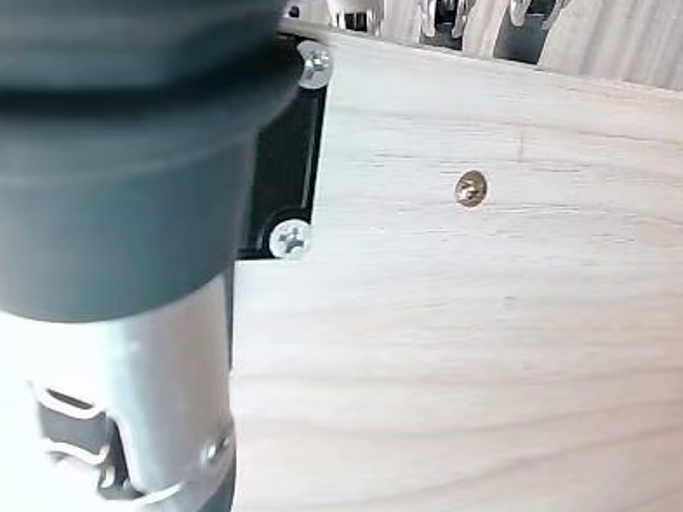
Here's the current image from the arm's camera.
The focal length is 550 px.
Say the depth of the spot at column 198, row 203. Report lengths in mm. approx. 68 mm
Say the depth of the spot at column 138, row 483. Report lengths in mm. approx. 86 mm
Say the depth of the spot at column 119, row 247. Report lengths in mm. approx. 66 mm
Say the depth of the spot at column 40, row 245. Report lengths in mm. approx. 63 mm
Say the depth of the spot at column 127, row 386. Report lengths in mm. approx. 79 mm
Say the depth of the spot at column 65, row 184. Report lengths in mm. approx. 57 mm
